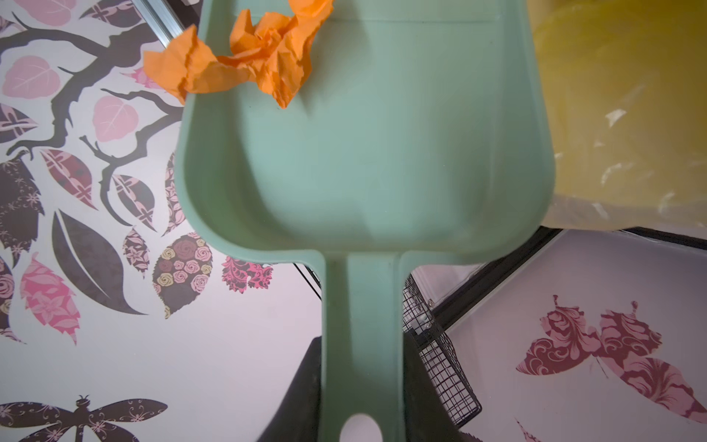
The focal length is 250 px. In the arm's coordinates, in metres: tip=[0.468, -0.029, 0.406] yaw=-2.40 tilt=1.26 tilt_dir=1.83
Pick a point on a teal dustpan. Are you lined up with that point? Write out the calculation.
Teal dustpan: pixel (398, 172)
Spot straight below the gripper: (615, 150)
Gap right in the image: about -0.047 m
Gap up in the image: about -0.020 m
Image right, in the arm's axes = (cos(yaw), sin(yaw)) = (cos(-2.40), sin(-2.40)) = (-0.737, -0.675)
Image up, in the arm's axes = (-sin(yaw), cos(yaw)) = (0.675, -0.737)
Move = gap right * image right + gap up * image up = -0.047 * (-0.737, -0.675) + (-0.020) * (0.675, -0.737) = (0.021, 0.046) m
Target = tip + move = (0.468, -0.029) + (0.021, 0.046) = (0.489, 0.017) m
Distance to move = sqrt(0.021^2 + 0.046^2) = 0.051 m
Lined up (within 0.02 m)? 0.051 >= 0.02, so no
